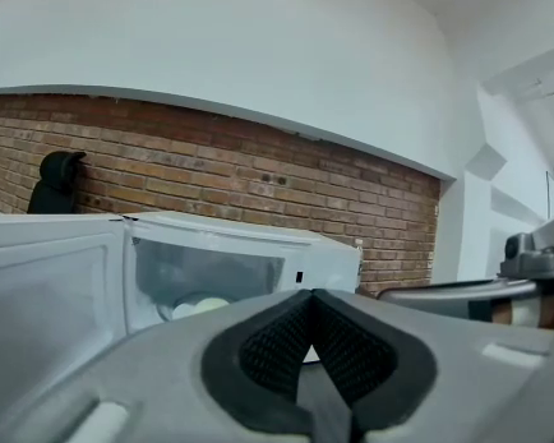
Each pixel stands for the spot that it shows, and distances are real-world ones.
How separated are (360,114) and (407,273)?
3.198 ft

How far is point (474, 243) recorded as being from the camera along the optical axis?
34.24 inches

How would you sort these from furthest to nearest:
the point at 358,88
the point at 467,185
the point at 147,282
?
the point at 467,185 → the point at 358,88 → the point at 147,282

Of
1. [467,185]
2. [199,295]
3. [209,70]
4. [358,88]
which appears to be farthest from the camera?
[467,185]

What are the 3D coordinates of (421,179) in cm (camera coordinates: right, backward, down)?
(91.1, -98.3, -25.5)

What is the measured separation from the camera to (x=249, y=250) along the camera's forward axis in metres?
0.351

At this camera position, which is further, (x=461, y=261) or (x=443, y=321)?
(x=461, y=261)

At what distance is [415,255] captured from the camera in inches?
39.79

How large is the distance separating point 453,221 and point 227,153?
137.6cm

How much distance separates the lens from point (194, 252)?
0.605 m

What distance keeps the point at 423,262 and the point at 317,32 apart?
4.904ft

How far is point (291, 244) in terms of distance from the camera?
362mm

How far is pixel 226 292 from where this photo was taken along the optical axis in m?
0.596

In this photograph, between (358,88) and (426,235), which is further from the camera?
(426,235)

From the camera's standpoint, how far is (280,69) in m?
0.677

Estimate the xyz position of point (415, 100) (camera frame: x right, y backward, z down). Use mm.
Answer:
(773, -787, -692)

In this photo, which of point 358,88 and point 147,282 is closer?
point 147,282

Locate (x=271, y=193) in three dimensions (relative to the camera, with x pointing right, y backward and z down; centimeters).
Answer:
(-2.7, -84.8, -12.3)

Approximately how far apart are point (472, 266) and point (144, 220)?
1643 millimetres

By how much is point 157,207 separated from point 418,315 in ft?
2.982

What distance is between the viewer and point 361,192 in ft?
3.010

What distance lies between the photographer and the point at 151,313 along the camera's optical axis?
381 mm

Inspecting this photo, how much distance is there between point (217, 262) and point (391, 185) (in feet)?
3.112
